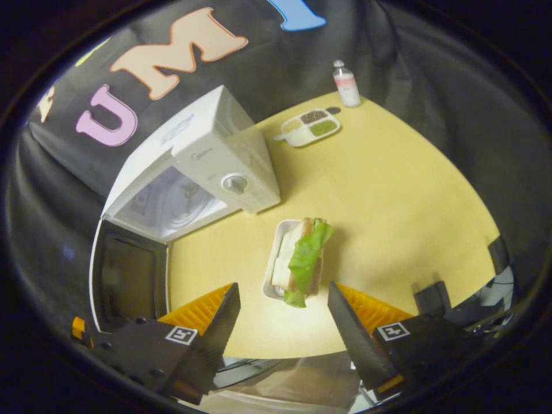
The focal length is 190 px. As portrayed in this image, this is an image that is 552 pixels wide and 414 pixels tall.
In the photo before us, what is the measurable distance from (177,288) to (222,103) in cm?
55.7

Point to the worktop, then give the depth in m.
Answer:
[402,190], 0.294 m

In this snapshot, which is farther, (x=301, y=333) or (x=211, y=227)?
(x=211, y=227)

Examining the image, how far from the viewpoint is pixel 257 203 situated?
0.38m

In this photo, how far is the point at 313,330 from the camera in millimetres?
249

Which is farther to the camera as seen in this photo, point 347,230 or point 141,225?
point 141,225

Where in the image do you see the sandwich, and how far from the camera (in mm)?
[303,259], 212 mm

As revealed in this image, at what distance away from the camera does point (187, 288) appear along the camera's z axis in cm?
42.3

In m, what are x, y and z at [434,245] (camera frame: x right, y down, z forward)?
(0.271, 0.073, 0.219)

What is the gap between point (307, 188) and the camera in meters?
0.40

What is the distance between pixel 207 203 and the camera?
18.08 inches

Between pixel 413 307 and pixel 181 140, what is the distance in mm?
468

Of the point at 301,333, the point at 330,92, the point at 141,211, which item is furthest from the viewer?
the point at 330,92

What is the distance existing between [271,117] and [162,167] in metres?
0.48

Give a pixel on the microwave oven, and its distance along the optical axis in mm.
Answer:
(200, 167), 266 mm

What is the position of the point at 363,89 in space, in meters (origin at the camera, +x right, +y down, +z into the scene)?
(0.338, -0.532, 0.526)

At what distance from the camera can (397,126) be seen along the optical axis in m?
0.36

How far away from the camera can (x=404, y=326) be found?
0.185ft

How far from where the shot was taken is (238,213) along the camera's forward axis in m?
0.46

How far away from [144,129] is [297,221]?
66.5cm
